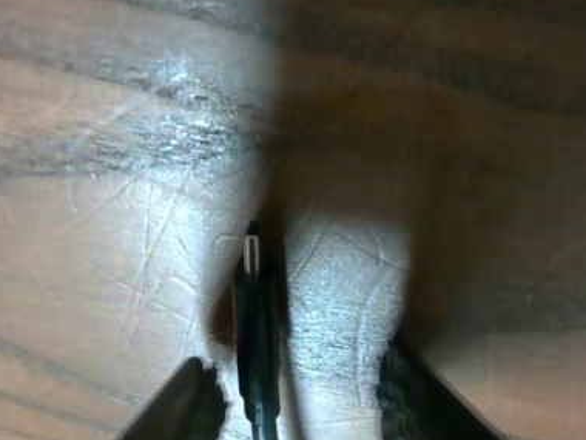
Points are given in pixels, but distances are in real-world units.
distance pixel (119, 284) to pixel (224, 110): 1.6 inches.
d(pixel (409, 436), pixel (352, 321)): 1.0 inches.
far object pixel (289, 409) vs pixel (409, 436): Pixel (289, 409).
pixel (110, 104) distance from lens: 2.9 inches.
